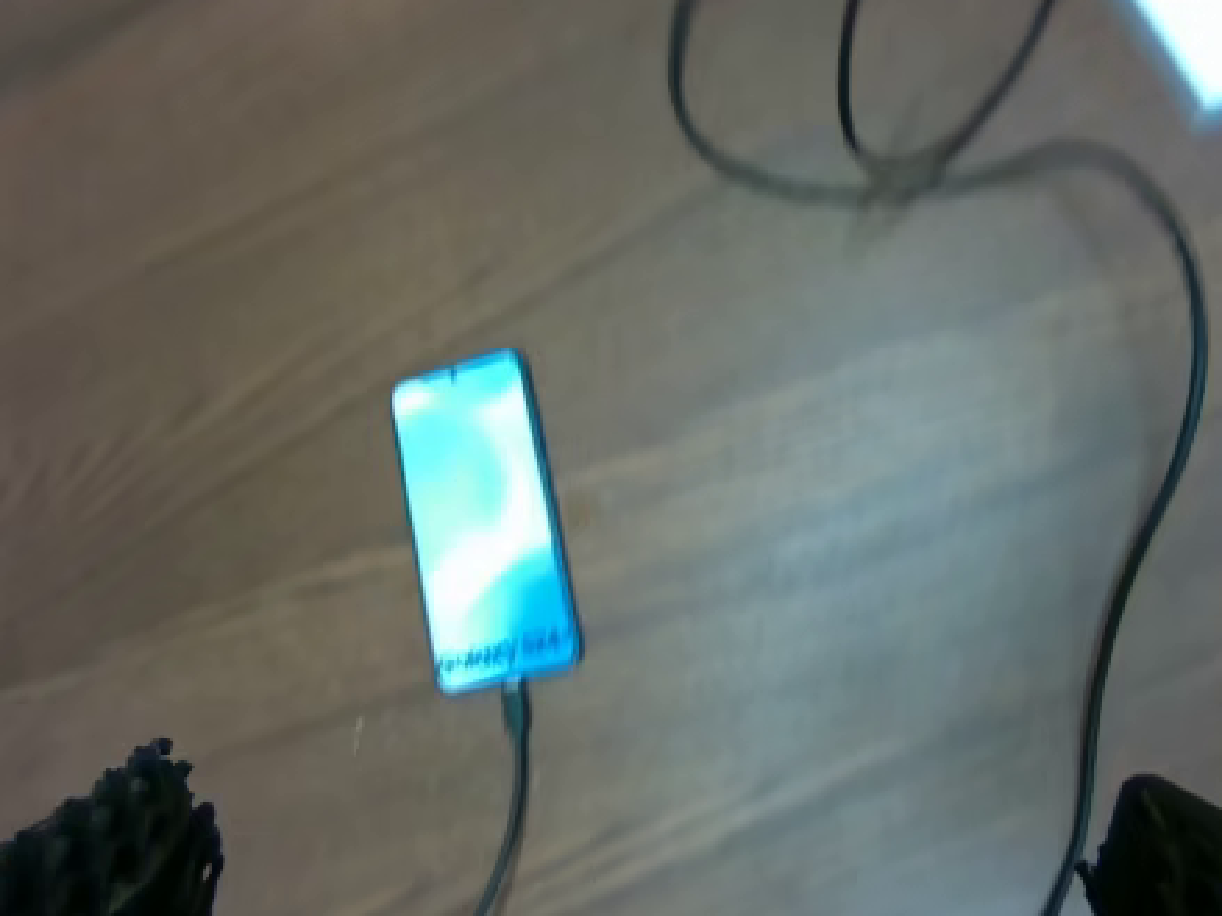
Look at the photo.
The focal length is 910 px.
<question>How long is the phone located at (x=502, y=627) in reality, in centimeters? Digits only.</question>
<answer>15.7</answer>
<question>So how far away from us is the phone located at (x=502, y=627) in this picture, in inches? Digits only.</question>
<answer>17.0</answer>
